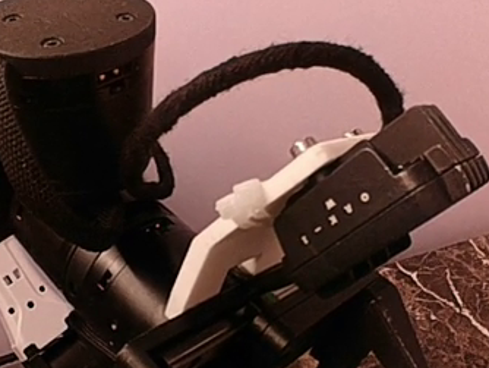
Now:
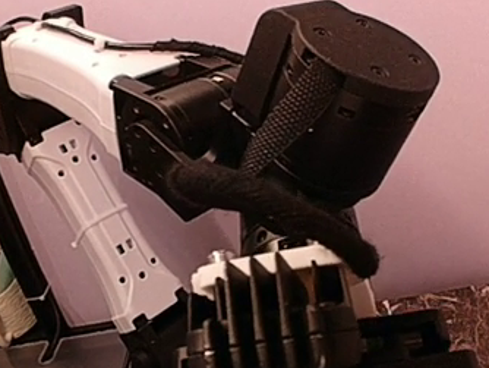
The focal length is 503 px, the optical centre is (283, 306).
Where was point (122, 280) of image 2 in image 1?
[11, 312]
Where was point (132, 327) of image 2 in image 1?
[24, 358]
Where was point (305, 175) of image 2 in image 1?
moved
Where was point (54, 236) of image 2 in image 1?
out of view
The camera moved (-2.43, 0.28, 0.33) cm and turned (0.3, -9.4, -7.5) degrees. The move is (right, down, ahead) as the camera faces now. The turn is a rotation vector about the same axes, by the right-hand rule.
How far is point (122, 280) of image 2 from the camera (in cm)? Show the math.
Match in image 1: (11, 312)
Lens distortion: too large to triangulate
Depth ≈ 41.8 cm
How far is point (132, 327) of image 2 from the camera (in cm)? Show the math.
Match in image 1: (24, 358)
Lens distortion: too large to triangulate
Depth ≈ 42.1 cm
